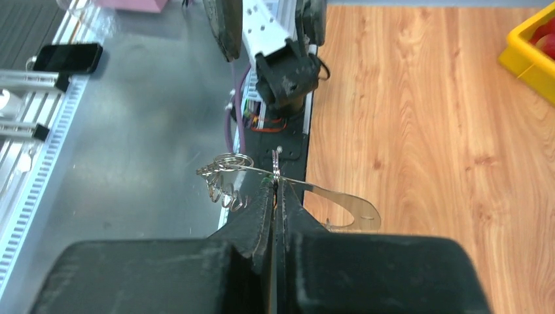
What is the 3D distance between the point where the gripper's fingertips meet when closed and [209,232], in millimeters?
335

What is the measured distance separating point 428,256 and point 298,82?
0.363 metres

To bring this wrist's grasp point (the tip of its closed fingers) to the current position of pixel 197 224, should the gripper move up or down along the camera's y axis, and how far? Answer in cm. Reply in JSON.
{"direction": "down", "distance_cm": 9.4}

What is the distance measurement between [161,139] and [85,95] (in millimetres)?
209

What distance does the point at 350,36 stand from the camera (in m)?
0.555

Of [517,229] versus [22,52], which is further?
[22,52]

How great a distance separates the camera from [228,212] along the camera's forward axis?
45.7 centimetres

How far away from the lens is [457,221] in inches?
16.60

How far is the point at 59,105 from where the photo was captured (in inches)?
22.38

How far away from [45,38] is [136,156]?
1908 mm

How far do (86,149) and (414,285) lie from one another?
0.620 metres

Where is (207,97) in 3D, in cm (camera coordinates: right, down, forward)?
(-12.8, -11.1, 53.8)

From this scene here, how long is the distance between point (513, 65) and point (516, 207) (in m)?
0.245

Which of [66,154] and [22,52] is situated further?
[22,52]

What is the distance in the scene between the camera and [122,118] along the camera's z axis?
0.543 meters

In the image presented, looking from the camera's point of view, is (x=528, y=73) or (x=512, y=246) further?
(x=528, y=73)

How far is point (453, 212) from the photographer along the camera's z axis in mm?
427

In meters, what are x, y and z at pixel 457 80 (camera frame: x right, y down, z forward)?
(0.328, -0.135, 0.500)

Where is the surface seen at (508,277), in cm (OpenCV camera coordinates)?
(32.8, 17.1, 39.1)

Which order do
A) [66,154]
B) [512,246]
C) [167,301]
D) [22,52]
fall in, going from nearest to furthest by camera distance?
[167,301] → [512,246] → [66,154] → [22,52]

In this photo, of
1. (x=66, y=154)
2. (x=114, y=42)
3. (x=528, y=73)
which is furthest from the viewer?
(x=114, y=42)

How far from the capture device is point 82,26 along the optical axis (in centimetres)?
63.6

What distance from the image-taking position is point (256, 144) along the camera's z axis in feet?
1.609

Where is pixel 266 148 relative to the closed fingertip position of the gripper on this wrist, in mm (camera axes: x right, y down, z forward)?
(-8, -29, 336)

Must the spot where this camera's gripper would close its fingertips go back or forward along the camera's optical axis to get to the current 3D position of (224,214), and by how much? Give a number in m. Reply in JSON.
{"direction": "forward", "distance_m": 0.310}

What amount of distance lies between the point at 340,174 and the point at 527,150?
30.1 centimetres

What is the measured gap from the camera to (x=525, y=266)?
39.3 centimetres
